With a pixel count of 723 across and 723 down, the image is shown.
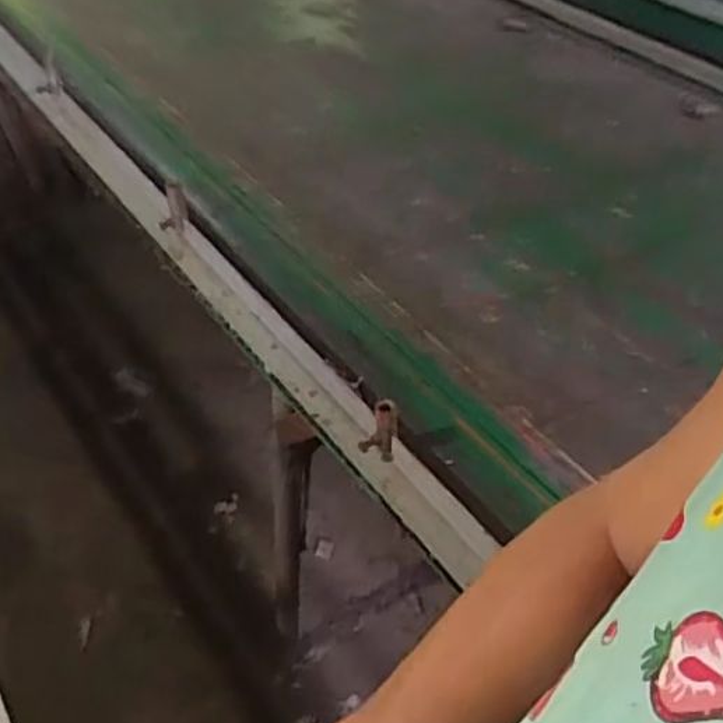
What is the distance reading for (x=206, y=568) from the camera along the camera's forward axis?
1803 millimetres

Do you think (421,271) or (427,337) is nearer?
(427,337)

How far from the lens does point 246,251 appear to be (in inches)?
40.50

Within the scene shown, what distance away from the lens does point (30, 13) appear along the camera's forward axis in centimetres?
177.9

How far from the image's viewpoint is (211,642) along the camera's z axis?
167.2cm

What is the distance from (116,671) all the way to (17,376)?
0.834 m

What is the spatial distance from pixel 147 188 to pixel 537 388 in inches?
24.29

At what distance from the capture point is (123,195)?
3.771 ft

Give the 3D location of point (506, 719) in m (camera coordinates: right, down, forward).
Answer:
(0.078, 0.191, 0.403)

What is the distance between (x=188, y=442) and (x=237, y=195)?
3.197 feet

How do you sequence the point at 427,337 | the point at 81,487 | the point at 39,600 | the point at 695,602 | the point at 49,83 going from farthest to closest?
the point at 81,487 → the point at 39,600 → the point at 49,83 → the point at 427,337 → the point at 695,602

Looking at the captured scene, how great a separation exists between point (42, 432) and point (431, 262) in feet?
3.909

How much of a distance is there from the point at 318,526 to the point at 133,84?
0.999 m

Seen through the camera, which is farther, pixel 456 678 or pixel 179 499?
pixel 179 499

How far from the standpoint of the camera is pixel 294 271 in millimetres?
1023

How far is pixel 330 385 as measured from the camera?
862 millimetres

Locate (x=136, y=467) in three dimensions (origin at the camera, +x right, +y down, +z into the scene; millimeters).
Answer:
(-551, 263, 1924)

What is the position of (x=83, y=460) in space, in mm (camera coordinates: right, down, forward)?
(-661, 239, 1871)

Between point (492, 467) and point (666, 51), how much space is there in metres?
1.505

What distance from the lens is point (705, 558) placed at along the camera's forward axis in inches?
10.67

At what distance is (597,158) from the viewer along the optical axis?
59.38 inches

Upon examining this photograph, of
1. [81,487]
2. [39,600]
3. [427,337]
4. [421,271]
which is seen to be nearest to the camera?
[427,337]

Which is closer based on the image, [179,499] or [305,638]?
[305,638]
